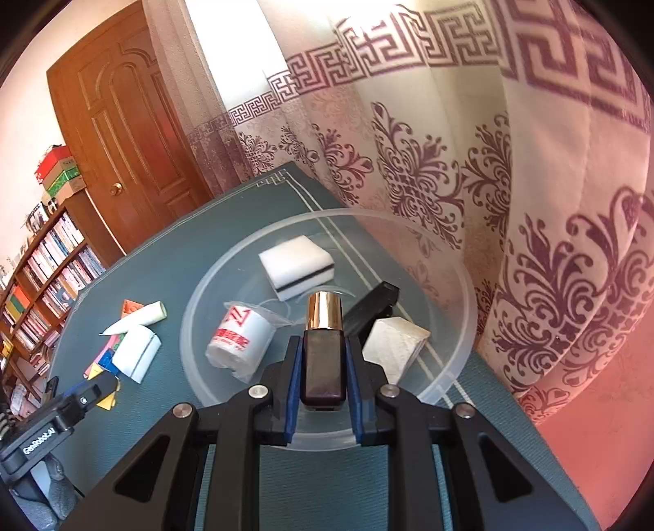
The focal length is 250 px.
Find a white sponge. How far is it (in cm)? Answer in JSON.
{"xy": [296, 266], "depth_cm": 21.5}
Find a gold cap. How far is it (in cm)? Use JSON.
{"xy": [324, 312], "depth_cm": 12.5}
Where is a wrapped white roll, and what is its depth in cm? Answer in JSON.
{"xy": [239, 341], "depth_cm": 15.8}
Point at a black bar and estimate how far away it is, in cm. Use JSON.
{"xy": [370, 308], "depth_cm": 17.0}
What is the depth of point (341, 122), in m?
0.230
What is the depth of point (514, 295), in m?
0.096
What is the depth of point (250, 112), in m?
0.489
